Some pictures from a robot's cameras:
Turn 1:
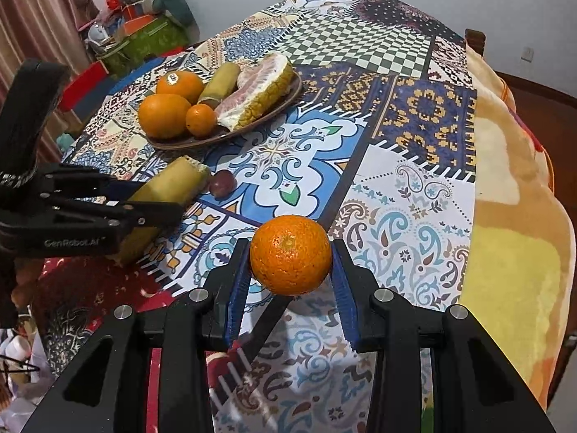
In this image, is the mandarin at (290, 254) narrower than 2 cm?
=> No
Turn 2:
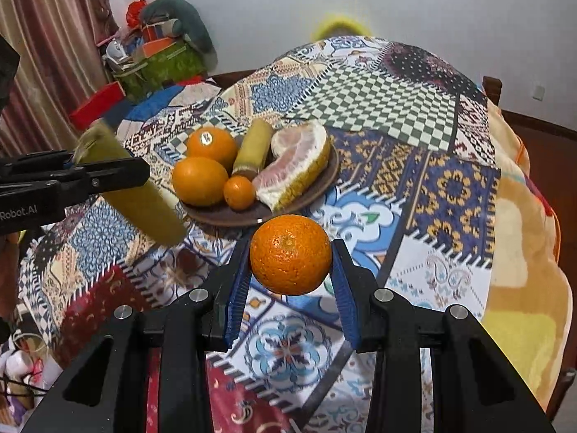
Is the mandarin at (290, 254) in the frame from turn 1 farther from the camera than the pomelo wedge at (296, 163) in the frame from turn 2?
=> No
